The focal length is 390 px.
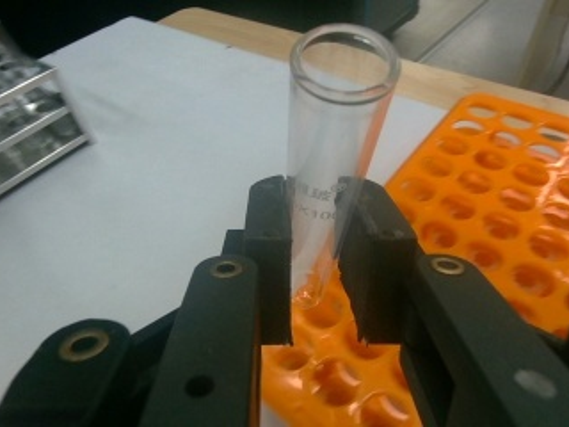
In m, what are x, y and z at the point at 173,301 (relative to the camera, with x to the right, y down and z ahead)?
(-0.068, 0.054, 0.237)

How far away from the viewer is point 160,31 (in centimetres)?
50.8

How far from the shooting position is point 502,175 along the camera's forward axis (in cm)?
21.4

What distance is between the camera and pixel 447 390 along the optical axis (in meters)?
0.068

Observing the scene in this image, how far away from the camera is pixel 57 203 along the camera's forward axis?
0.305m

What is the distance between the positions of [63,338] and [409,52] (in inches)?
77.36

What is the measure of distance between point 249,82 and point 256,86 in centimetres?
1.2

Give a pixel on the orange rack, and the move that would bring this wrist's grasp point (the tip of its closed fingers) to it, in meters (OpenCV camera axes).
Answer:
(532, 221), offset (0.115, -0.003, 0.079)

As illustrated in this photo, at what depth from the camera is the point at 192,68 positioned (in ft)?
1.416

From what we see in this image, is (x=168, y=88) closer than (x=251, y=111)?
No

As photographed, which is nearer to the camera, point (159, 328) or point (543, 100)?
point (159, 328)

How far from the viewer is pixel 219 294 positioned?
6.6 centimetres

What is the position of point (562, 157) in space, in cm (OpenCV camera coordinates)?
(16.0, -3.2, 22.0)

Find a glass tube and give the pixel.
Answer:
[336, 161]

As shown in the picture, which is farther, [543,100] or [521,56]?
[521,56]

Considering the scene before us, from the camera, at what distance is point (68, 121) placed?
0.335 meters

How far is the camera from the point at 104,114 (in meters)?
0.385

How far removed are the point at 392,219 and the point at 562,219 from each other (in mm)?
160

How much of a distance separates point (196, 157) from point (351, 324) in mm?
214
